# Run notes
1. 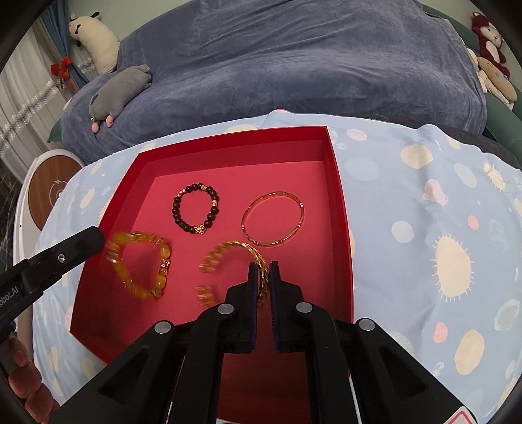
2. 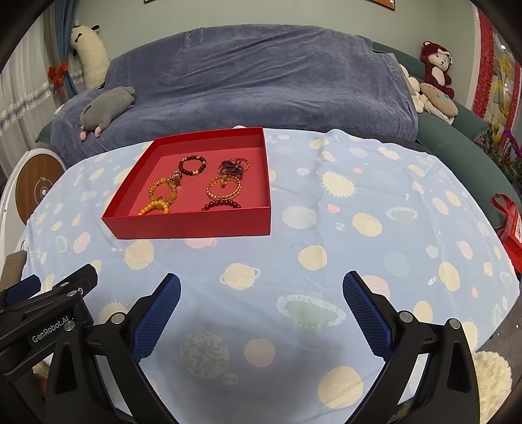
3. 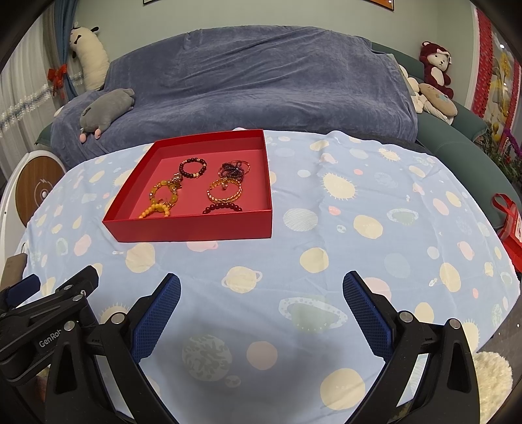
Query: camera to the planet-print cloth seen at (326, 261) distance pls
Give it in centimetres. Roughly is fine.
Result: 23 cm
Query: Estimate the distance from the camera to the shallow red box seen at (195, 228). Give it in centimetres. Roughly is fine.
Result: 24 cm
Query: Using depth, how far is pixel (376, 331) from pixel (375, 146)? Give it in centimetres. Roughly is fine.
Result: 51 cm
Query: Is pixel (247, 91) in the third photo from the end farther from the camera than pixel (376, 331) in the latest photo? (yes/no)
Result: yes
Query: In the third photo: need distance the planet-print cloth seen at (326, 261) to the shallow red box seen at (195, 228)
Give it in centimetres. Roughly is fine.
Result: 16 cm
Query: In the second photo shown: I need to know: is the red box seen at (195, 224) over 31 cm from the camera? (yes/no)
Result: no
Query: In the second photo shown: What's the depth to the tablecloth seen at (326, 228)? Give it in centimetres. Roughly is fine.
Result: 26 cm
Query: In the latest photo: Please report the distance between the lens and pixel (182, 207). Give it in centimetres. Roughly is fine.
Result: 30 cm
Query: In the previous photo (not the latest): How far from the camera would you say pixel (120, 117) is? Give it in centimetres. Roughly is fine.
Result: 87 cm
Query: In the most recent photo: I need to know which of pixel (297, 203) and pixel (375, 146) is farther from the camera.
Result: pixel (375, 146)
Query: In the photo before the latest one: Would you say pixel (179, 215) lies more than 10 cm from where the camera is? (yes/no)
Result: yes
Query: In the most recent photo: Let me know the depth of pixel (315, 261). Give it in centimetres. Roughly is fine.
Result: 23 cm
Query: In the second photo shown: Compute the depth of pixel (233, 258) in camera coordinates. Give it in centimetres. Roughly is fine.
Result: 24 cm
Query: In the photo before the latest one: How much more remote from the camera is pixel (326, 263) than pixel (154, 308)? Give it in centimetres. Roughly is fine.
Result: 16 cm
